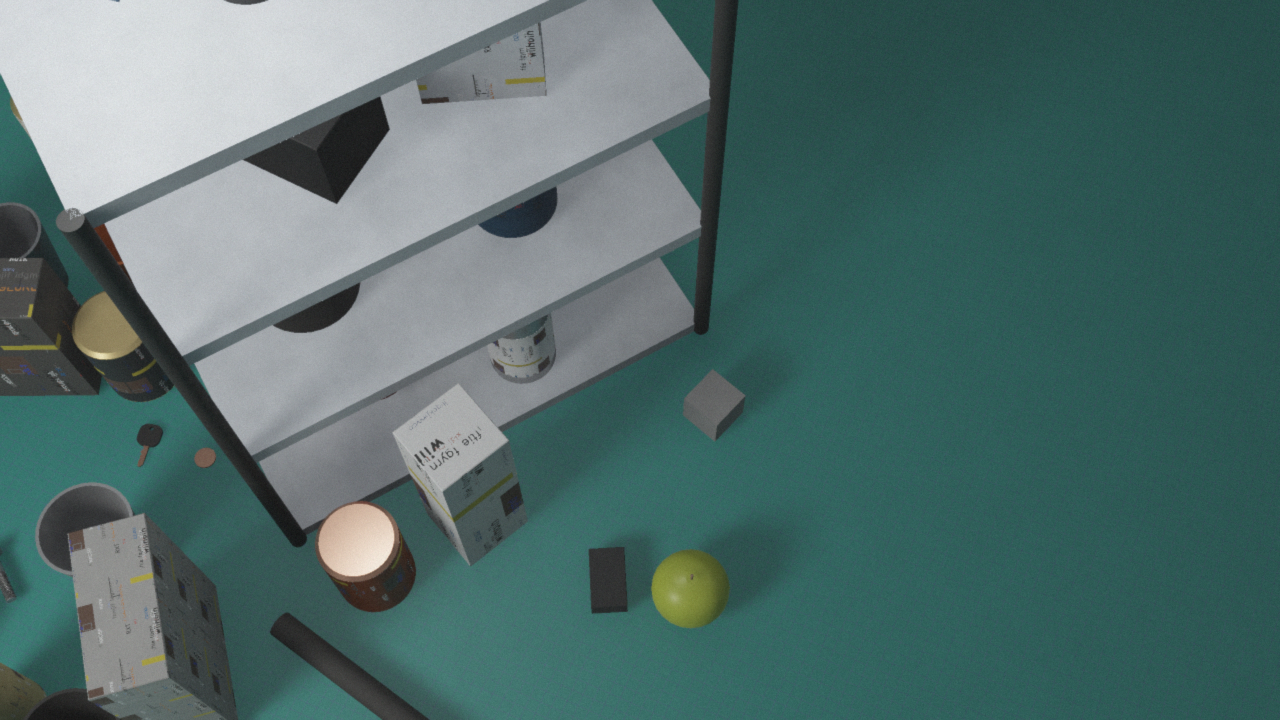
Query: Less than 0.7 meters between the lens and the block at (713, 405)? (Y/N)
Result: N
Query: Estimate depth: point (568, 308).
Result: approximately 1.46 meters
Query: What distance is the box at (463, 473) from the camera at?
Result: approximately 1.18 meters
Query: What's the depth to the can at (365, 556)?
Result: approximately 1.25 meters
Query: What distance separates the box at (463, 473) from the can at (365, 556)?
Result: approximately 0.15 meters
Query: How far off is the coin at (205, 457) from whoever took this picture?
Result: approximately 1.41 meters
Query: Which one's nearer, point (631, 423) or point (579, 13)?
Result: point (579, 13)
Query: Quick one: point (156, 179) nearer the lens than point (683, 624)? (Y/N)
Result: Y
